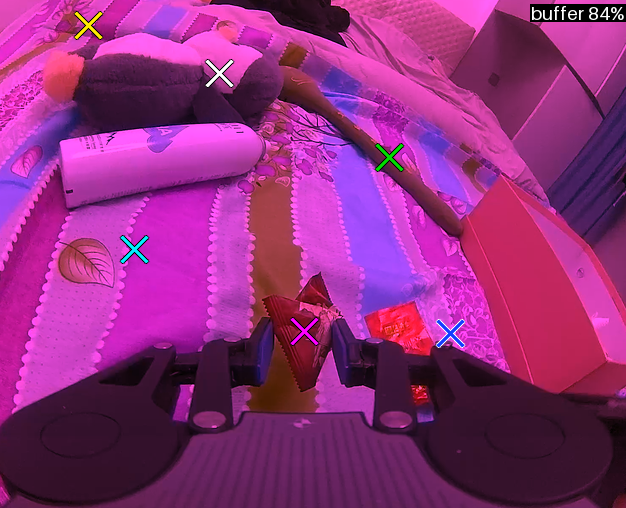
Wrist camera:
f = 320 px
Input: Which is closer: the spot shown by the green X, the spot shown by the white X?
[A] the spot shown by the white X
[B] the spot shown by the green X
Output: A
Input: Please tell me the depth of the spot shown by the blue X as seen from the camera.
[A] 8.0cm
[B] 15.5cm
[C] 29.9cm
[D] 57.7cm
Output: C
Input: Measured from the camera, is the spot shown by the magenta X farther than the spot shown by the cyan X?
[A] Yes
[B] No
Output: B
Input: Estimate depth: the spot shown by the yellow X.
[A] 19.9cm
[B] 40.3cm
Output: B
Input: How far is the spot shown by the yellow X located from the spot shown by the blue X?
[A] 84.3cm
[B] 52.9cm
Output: A
